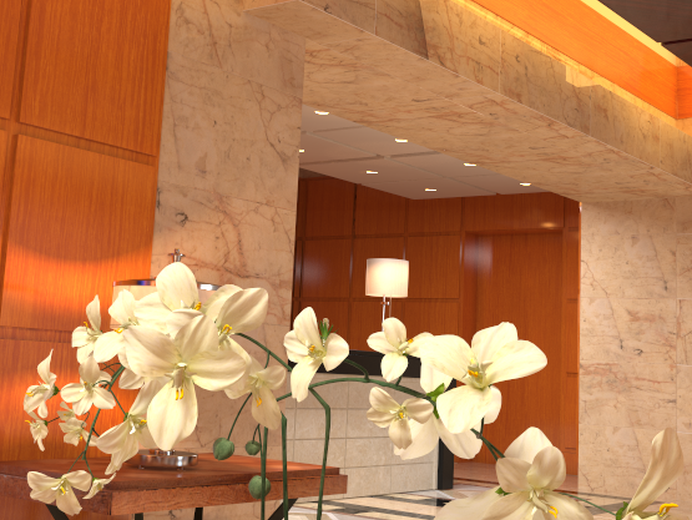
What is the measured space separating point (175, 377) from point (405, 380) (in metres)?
8.45

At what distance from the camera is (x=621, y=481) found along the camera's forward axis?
1044 cm

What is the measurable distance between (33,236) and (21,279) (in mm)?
179

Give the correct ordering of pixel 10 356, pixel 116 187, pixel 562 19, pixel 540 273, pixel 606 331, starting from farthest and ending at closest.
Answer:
pixel 540 273, pixel 606 331, pixel 562 19, pixel 116 187, pixel 10 356

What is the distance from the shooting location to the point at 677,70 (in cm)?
1048

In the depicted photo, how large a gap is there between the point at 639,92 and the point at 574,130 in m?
2.19

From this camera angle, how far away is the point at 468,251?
43.6 ft

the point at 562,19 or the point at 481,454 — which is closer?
the point at 562,19

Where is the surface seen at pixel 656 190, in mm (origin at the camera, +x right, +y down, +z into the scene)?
(2798, -634, 10036)

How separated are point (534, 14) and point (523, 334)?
18.6ft

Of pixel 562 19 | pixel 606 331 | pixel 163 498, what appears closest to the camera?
pixel 163 498

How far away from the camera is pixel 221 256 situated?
530 centimetres

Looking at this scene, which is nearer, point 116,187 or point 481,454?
point 116,187

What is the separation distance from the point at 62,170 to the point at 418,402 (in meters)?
3.63

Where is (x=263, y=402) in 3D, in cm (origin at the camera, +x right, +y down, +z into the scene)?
(-9, 15, 119)

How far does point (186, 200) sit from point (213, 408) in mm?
990

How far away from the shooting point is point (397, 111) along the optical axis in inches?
293

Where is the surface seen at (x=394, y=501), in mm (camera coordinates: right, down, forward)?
(375, 1873, 8771)

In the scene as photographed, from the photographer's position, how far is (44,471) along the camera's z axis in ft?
12.3

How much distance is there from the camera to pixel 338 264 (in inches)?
561

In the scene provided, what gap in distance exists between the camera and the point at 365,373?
119cm

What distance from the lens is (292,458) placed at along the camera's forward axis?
825 centimetres

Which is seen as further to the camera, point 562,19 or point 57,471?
point 562,19
